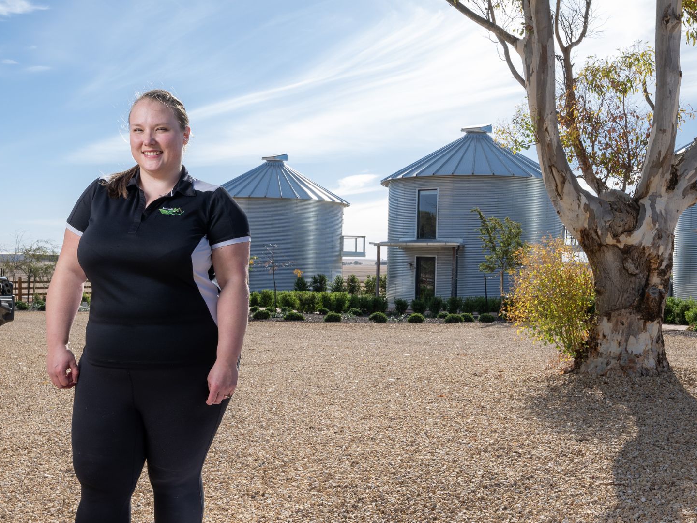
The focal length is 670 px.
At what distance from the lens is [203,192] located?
8.08 feet

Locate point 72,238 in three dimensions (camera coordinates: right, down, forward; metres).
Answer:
(-1.06, -0.09, 2.56)

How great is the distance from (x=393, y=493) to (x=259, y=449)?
4.42ft

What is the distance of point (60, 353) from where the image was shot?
8.22ft

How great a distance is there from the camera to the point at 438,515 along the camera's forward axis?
3876mm

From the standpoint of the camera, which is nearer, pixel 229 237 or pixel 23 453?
pixel 229 237

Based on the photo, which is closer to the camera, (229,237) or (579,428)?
(229,237)

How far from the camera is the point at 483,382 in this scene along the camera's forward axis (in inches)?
302

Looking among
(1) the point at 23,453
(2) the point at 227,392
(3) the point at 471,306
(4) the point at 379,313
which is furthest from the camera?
(3) the point at 471,306

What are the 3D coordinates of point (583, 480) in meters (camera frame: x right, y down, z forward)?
(1.53, 1.43, 4.44)

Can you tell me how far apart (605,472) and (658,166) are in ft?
12.6

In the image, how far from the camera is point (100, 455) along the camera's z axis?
238 cm

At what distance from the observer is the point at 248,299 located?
2389 mm

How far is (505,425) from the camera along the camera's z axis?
577 centimetres

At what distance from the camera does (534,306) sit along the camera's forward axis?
315 inches

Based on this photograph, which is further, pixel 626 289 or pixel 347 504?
pixel 626 289

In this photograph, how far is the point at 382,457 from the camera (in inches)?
192

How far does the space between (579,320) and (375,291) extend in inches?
802

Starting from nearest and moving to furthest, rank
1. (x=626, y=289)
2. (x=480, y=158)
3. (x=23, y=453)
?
1. (x=23, y=453)
2. (x=626, y=289)
3. (x=480, y=158)

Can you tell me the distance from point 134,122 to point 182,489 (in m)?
1.39

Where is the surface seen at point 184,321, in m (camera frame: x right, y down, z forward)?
(-0.58, 0.21, 2.38)

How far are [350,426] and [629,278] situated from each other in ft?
11.3

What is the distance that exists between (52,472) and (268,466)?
1452mm
